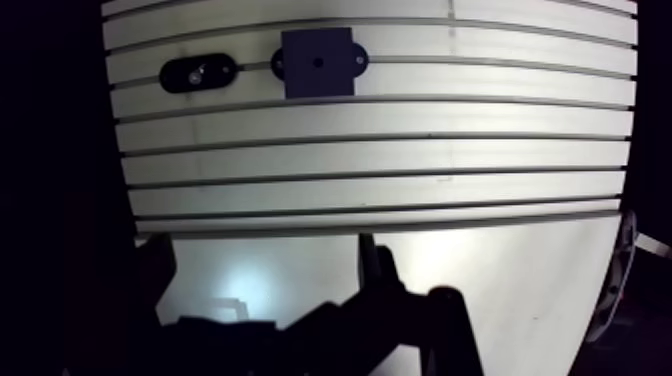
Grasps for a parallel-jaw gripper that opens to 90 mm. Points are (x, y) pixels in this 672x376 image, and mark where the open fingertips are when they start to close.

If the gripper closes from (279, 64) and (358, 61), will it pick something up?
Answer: Yes

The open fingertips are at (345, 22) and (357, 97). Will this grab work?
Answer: Yes

